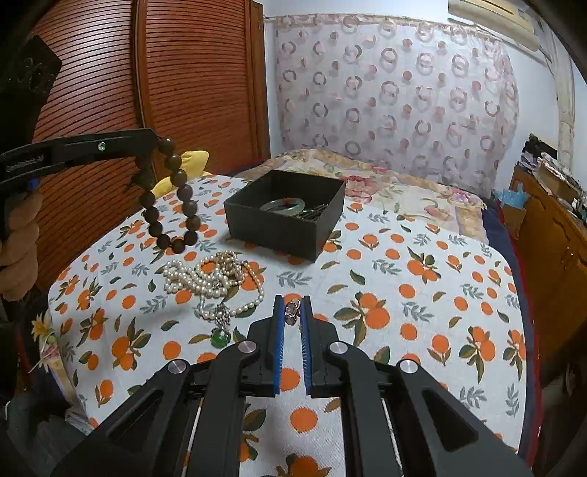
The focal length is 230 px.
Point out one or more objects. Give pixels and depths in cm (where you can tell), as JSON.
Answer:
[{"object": "black box", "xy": [284, 224], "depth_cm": 25.5}, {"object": "green pendant", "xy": [220, 338], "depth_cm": 19.5}, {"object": "pearl necklace", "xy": [213, 279]}, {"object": "orange-print cloth", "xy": [422, 294], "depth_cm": 22.4}, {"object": "small pinkish ring", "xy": [292, 310]}, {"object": "wooden sliding door", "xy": [165, 92], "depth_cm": 66.9}]

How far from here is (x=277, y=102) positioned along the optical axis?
200.8cm

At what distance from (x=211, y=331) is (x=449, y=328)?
245 millimetres

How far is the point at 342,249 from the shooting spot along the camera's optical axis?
0.945ft

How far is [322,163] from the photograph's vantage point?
131.3 centimetres

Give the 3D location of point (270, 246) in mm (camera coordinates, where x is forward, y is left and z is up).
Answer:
(289, 28, 2)

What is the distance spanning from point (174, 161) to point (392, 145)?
2.089 meters

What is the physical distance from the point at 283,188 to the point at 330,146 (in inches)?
76.75

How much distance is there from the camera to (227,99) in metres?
0.993

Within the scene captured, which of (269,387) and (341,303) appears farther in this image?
(341,303)

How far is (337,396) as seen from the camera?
6.8 centimetres

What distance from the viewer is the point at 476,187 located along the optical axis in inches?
58.80

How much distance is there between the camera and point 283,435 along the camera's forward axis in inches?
4.97

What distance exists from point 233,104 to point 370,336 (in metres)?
1.295

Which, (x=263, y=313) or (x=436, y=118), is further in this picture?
(x=436, y=118)

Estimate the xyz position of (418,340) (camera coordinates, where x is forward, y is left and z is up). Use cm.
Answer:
(18.1, -12.1, -8.9)

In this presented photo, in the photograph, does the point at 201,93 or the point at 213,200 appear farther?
the point at 201,93

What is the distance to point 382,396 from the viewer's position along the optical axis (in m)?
0.065
